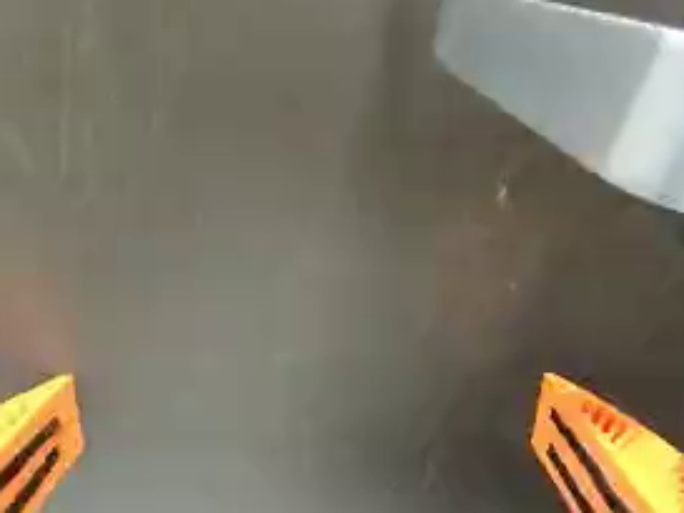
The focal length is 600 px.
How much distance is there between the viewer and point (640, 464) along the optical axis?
142mm

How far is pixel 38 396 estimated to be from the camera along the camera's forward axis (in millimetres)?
163

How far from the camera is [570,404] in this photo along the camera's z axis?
0.551ft

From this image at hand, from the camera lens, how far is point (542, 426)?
0.627 ft

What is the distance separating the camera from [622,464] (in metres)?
0.143
